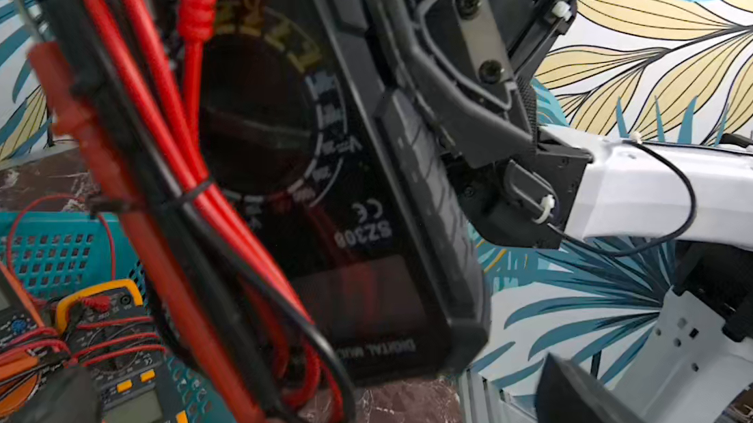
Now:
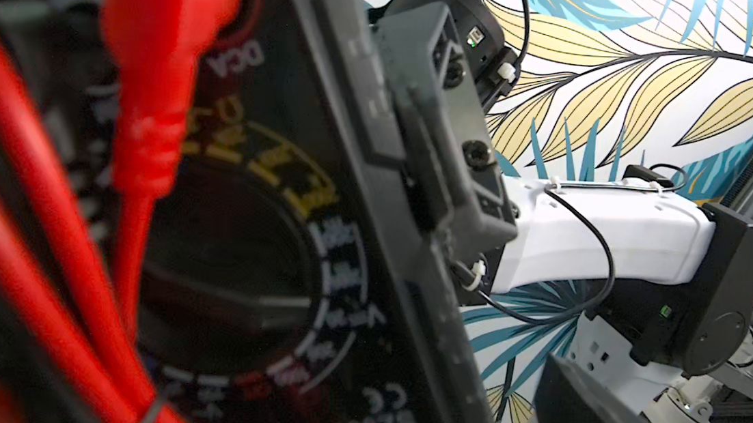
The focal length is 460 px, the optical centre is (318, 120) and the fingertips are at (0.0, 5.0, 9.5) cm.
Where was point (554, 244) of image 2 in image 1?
[631, 195]
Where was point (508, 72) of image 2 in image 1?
[562, 10]
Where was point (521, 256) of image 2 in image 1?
[595, 202]
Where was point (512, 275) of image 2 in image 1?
[586, 220]
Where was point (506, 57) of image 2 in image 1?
out of view
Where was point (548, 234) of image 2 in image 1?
[624, 183]
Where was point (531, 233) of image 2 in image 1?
[606, 179]
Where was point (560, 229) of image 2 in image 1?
[638, 180]
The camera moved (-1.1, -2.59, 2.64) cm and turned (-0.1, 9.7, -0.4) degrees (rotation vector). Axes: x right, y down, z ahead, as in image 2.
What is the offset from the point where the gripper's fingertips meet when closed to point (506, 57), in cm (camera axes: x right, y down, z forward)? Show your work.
Same point in image 1: out of view, so can't triangulate
Depth ≈ 23.2 cm
Right of the camera ≈ 9.5 cm
Down from the camera ≈ -3.0 cm
From the fingertips = (right, down, depth) − fingertips = (9.5, -3.0, 23.2) − (0.0, 5.0, 9.5) = (9.5, -8.0, 13.7) cm
Would the fingertips close on that exact spot? no
